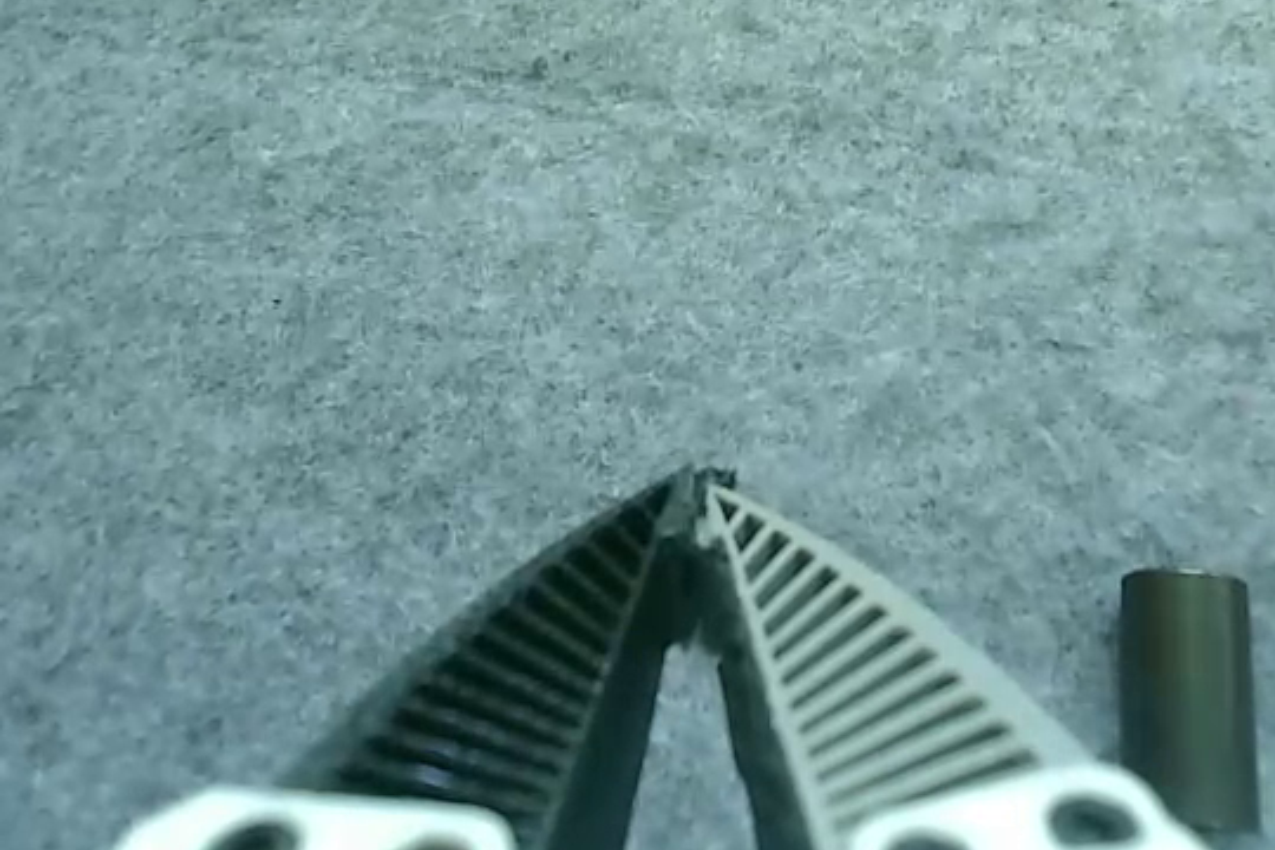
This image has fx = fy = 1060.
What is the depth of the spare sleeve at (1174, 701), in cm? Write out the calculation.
True size ~ 1.8 cm
Edges: (1121, 703), (1255, 699)
Size in pixels = sqrt((1255 - 1121)**2 + (703 - 699)**2) = 134 px
Depth = focal length * true size / size in pixels = 1060 * 1.8 / 134 = 14.2 cm
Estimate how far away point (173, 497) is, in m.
0.197
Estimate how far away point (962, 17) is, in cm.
21.8
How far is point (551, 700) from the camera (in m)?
0.089
